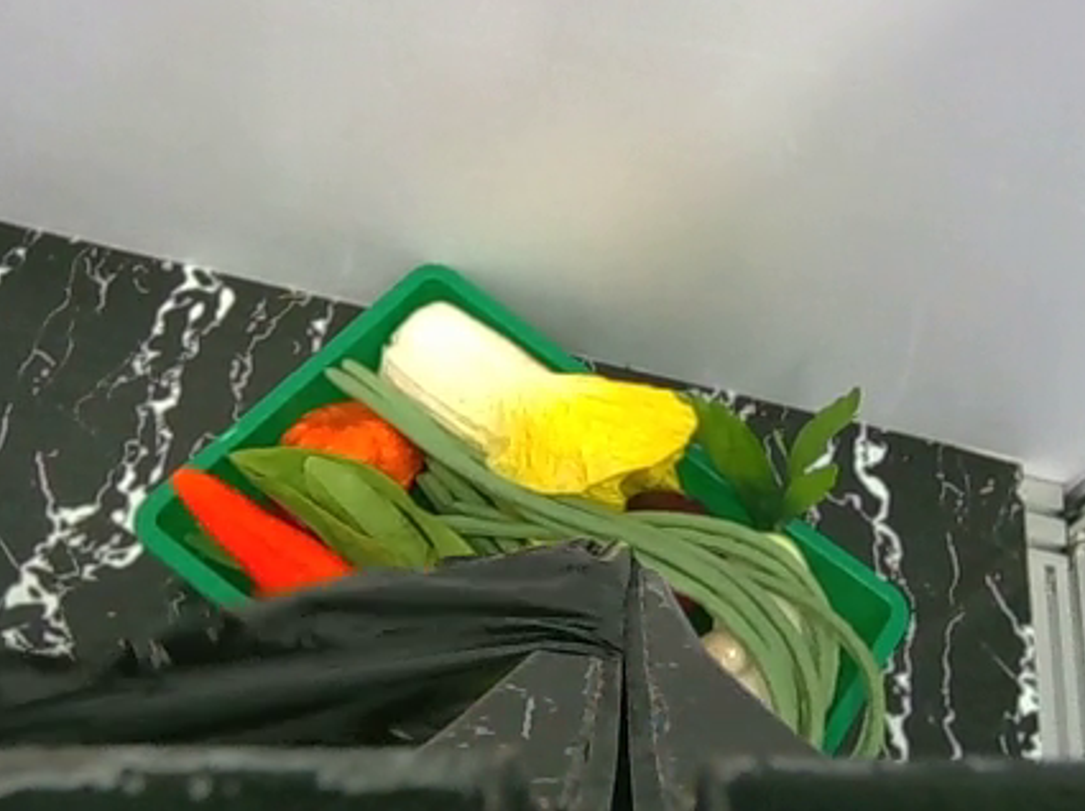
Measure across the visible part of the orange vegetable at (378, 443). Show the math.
Real size ≈ 7.4 cm
Opposite edges: (302, 416), (423, 459)
Apparent size = √((423 - 302)² + (459 - 416)²) = 128 px
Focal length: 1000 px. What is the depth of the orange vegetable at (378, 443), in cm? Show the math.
Depth = focal length · real size / apparent size = 1000 · 7.4 / 128 = 57.8 cm
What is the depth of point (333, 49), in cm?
50.6
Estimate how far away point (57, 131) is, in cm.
58.0
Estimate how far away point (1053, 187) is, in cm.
52.1
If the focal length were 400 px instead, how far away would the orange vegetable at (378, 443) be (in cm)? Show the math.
Depth = focal length · real size / apparent size = 400 · 7.4 / 128 = 23.1 cm
